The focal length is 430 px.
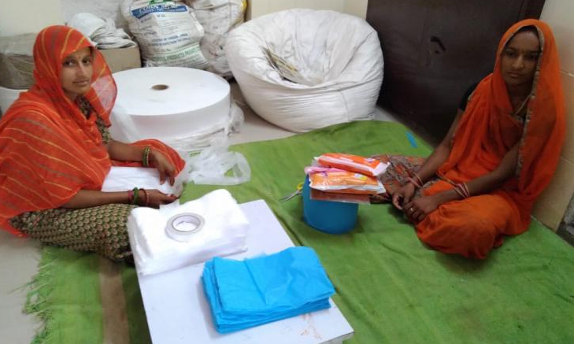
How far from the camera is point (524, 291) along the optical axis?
1512 mm

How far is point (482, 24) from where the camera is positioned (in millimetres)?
2015

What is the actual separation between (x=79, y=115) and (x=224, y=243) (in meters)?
0.75

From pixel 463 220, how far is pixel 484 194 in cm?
22

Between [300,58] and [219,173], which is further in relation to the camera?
[300,58]

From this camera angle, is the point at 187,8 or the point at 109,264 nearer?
the point at 109,264

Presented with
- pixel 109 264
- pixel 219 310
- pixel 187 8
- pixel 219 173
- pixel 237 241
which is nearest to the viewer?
pixel 219 310

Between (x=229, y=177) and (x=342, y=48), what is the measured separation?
135cm

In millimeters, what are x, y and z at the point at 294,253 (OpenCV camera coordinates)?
(22, 224, 1183)

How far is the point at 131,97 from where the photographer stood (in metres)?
2.23

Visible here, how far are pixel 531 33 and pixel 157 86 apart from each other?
1.81 metres

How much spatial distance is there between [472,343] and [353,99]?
5.23ft

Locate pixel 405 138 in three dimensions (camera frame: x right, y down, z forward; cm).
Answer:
(69, -19, 252)

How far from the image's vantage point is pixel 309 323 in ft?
3.44

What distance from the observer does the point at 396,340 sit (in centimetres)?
132

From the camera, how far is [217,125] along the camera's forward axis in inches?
92.9

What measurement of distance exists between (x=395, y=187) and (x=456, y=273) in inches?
19.2

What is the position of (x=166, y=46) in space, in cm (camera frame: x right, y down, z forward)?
(-80, -83, 282)

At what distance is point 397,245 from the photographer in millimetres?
1674

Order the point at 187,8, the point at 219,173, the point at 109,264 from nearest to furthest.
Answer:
the point at 109,264, the point at 219,173, the point at 187,8

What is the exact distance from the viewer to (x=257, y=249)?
4.15 feet

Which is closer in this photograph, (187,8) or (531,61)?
(531,61)

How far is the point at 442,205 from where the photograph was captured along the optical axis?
169cm
